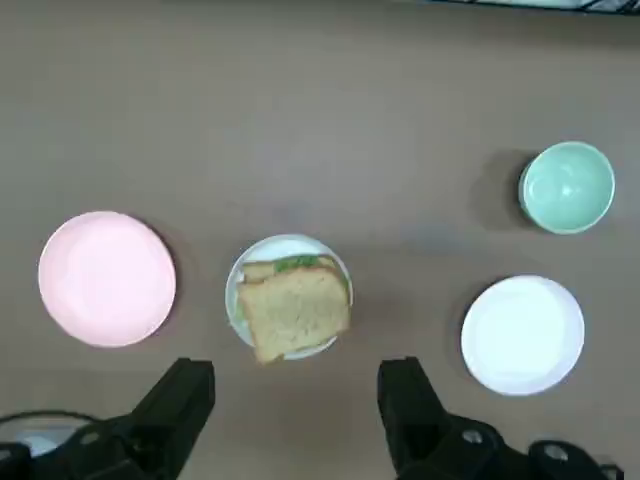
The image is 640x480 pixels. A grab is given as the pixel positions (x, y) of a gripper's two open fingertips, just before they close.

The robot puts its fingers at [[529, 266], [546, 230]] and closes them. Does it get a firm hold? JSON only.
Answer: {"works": false, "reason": "misses"}

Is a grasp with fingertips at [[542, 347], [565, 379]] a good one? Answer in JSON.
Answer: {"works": true}

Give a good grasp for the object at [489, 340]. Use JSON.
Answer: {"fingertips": [[476, 384], [513, 338]]}

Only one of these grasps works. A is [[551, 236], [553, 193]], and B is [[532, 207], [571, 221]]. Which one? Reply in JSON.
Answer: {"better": "A", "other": "too_narrow"}

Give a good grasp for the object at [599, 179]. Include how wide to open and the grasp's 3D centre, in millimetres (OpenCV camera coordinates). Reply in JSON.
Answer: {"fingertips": [[551, 184], [575, 239]], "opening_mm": 87, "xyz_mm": [340, -45, 543]}

